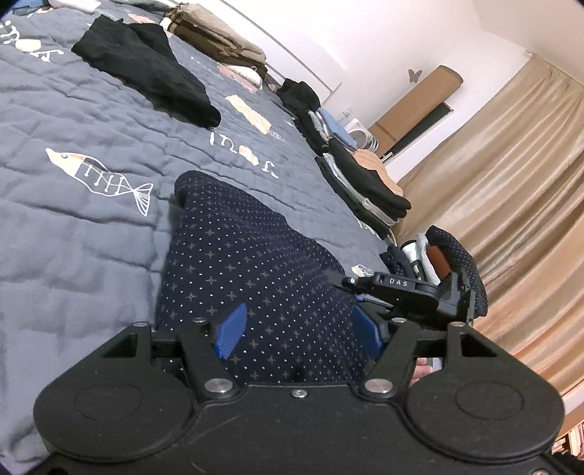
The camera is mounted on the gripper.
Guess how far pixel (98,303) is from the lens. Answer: That's 15.2 cm.
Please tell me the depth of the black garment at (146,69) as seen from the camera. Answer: It's roughly 36.6 cm from the lens.
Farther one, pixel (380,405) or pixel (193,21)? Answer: Pixel (193,21) is the farther one.
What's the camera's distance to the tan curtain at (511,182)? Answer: The camera is 130.0 cm from the tan curtain at (511,182).
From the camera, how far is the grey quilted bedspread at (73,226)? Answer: Close to 16.5 cm.
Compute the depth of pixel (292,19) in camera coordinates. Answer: Depth: 132.4 cm.
